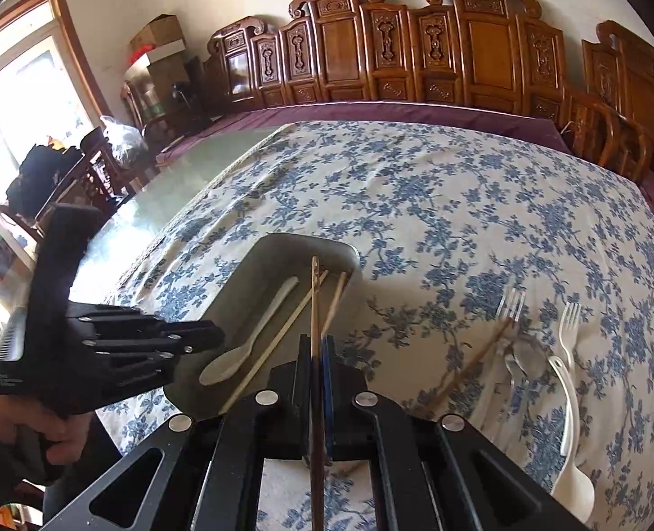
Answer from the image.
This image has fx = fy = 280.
The z-distance from the camera to pixel (516, 276) is 0.26 meters.
In camera coordinates, pixel (223, 90) has a depth of 1.52 meters.
From the lens, pixel (515, 179) is about 0.38 meters away.
Between pixel (383, 48) and pixel (223, 90), the distance is 1.12 meters.
Looking at pixel (533, 257) and pixel (307, 39), the camera sits closer to pixel (533, 257).
Between pixel (314, 97) and pixel (383, 48), the one lying at greater depth is pixel (314, 97).
The direct distance between pixel (314, 97) and pixel (533, 257) works out to 1.38 meters.
